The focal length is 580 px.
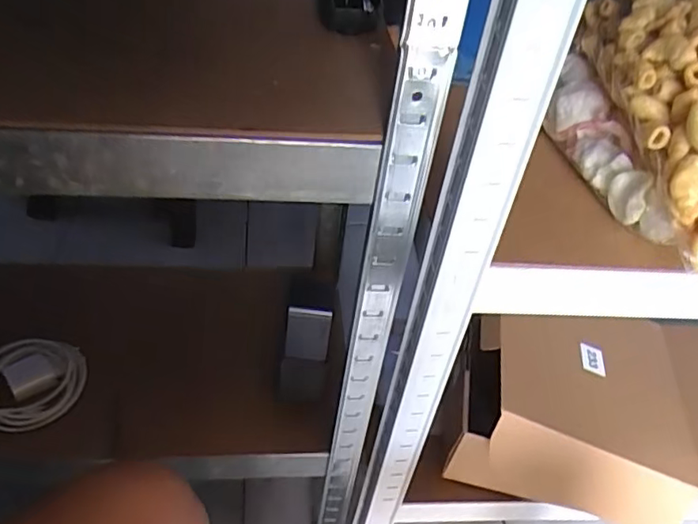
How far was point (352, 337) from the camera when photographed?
1.684 ft

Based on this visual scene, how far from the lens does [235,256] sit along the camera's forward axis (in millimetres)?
1320

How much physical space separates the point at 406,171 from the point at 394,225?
0.045 meters

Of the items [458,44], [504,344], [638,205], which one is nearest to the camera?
[458,44]

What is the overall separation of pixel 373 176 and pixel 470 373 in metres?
0.384

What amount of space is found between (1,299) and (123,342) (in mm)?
177

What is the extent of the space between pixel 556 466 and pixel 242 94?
2.089 ft

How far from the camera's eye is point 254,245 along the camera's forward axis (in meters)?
1.293

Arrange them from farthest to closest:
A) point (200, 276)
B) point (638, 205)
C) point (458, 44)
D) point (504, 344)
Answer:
point (200, 276) > point (504, 344) > point (638, 205) > point (458, 44)

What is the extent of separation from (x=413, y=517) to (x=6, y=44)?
3.076ft

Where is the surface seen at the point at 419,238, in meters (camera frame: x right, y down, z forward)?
(0.052, -0.017, 0.435)

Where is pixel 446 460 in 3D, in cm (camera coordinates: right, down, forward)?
(11.4, 23.2, 68.5)

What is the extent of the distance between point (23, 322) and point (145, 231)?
1.585 ft

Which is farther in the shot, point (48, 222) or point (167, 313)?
point (48, 222)

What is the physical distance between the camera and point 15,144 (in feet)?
1.179

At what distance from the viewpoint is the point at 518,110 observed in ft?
1.125

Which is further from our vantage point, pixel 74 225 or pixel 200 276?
pixel 74 225

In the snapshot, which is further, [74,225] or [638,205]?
[74,225]

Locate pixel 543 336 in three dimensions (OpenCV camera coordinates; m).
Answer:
(0.227, 0.087, 0.684)

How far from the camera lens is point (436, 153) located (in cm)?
39.0

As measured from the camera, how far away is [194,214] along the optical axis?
1.234 meters

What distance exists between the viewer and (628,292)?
1.514ft

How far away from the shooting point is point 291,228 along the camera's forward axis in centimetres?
123.9
